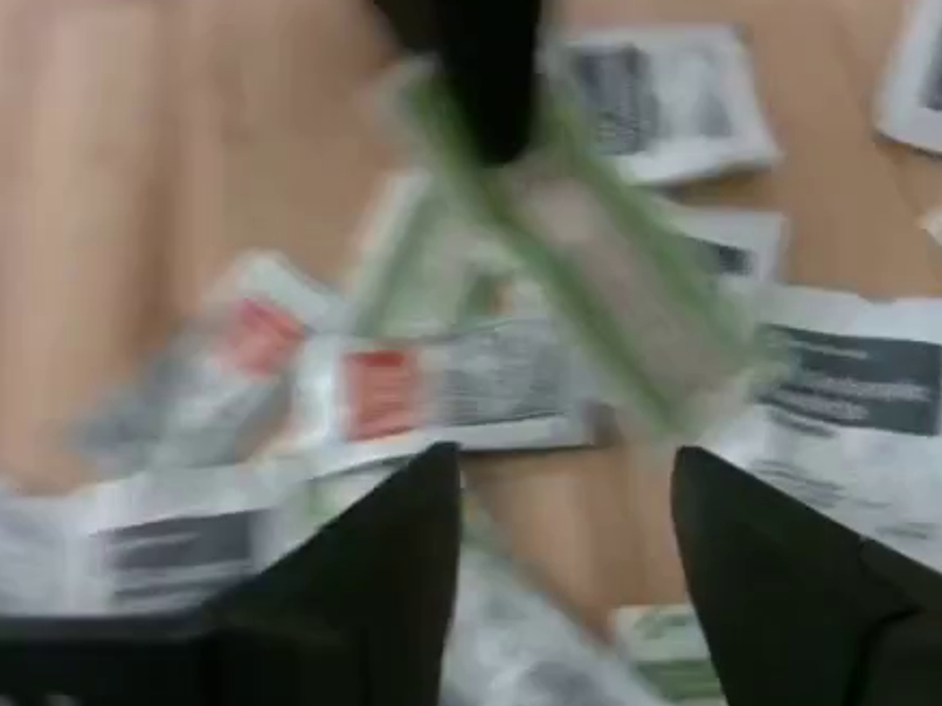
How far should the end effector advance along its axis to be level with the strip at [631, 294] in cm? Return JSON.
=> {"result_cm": 5.4}
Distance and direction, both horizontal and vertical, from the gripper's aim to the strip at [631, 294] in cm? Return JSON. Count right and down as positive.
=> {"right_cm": 1.5, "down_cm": -1.7}
